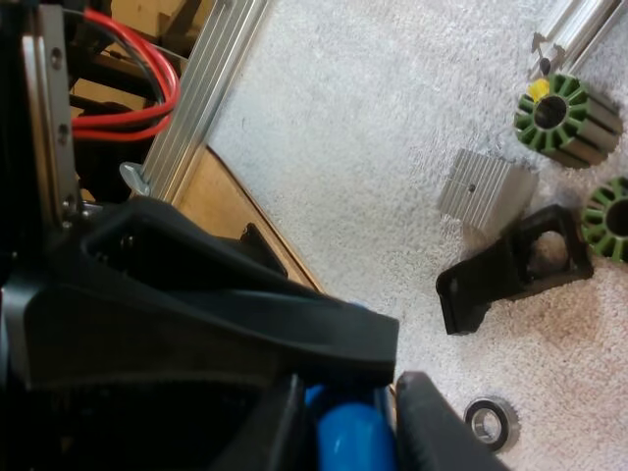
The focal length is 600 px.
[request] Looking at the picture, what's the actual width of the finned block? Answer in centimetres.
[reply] Looks like 4.6 centimeters.
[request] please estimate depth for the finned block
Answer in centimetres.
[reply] It's about 33.7 centimeters away.
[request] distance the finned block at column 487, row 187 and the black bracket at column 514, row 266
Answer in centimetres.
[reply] Roughly 4.6 centimeters.
